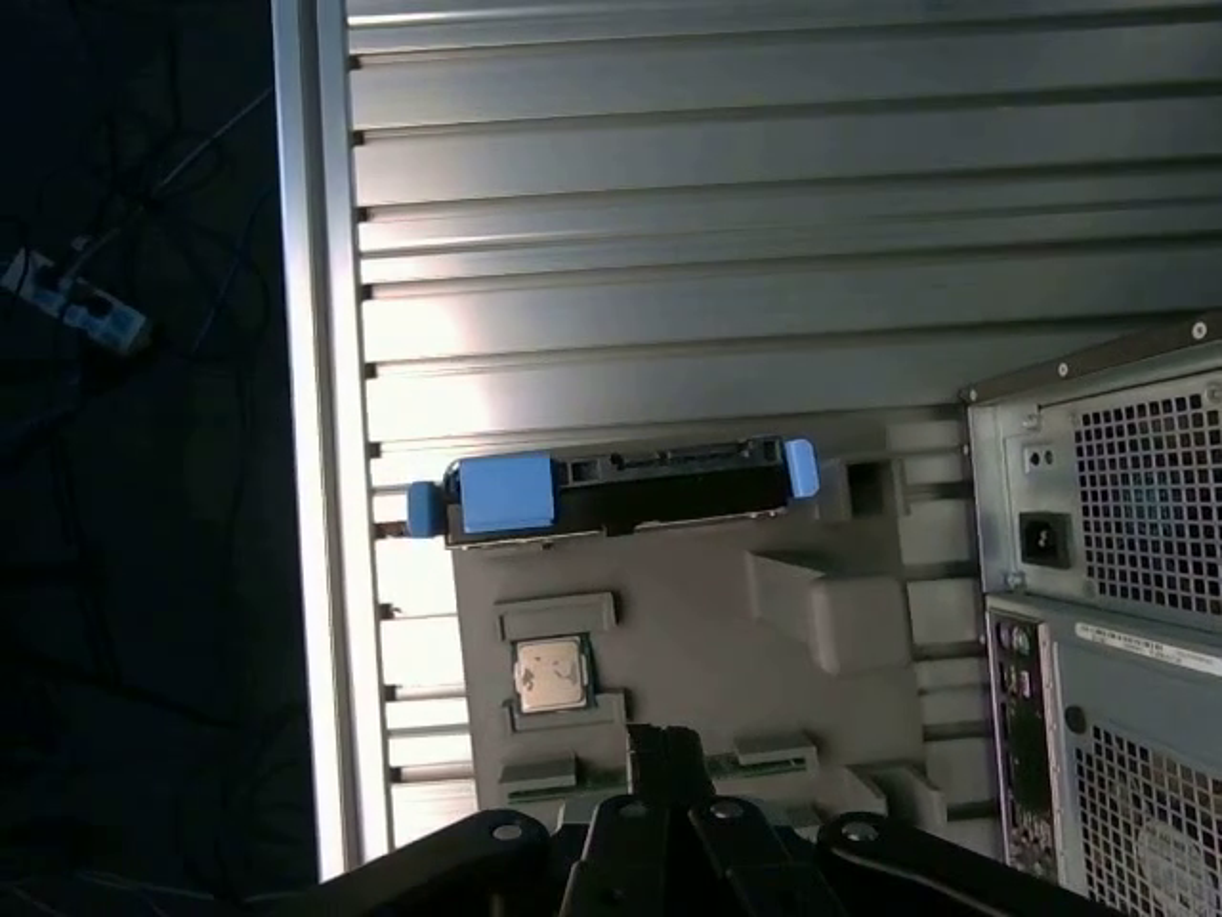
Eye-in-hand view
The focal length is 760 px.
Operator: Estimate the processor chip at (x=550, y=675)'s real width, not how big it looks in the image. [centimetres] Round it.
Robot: 4
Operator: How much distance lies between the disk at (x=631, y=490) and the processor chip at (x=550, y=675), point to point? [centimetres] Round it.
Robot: 17
